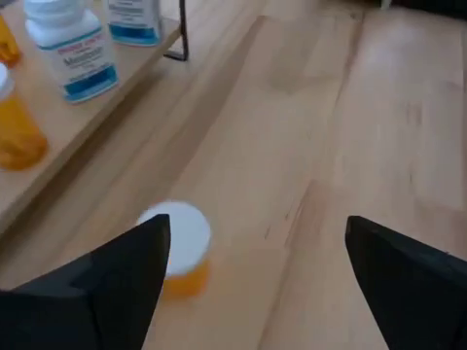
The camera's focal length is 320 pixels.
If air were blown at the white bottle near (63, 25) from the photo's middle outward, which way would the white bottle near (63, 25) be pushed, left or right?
left
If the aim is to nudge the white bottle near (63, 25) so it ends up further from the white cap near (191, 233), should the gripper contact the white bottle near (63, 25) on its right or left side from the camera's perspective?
right
